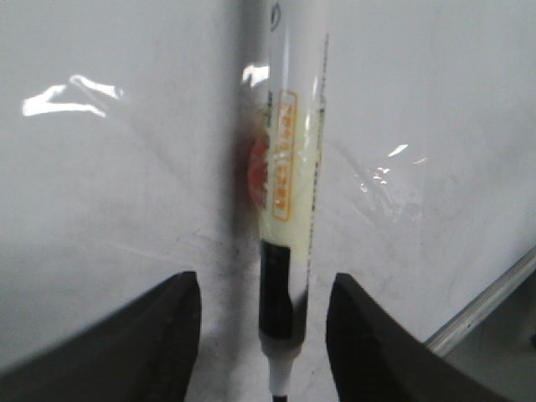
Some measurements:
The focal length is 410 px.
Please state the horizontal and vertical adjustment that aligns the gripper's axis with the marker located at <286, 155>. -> Go 0.5 cm to the right and 4.0 cm up.
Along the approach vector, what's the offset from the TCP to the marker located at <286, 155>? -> About 1.0 cm, forward only.
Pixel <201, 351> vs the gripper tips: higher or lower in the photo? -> Pixel <201, 351> is lower in the photo.
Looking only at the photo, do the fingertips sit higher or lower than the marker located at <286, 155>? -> In the photo, the fingertips appear lower than the marker located at <286, 155>.
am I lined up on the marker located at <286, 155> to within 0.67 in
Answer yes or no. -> No.
